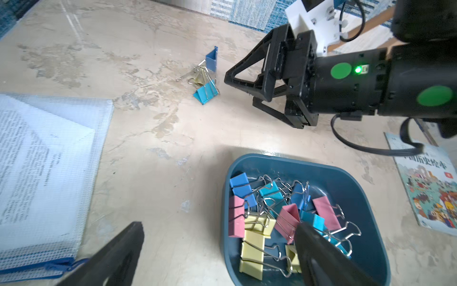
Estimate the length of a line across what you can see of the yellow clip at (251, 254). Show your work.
Actual span ≈ 3.1 cm
Edge pixels: (240, 253), (263, 256)
Span in the image = √((263 − 240)² + (256 − 253)²) = 23 px
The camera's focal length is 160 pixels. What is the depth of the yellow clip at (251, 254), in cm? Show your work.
Depth = focal length × actual span / span in the image = 160 × 3.1 / 23 = 21.6 cm
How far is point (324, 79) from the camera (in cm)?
14.4
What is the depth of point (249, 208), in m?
0.246
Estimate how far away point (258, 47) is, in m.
0.168
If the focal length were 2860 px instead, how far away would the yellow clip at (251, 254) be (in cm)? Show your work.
Depth = focal length × actual span / span in the image = 2860 × 3.1 / 23 = 385.5 cm
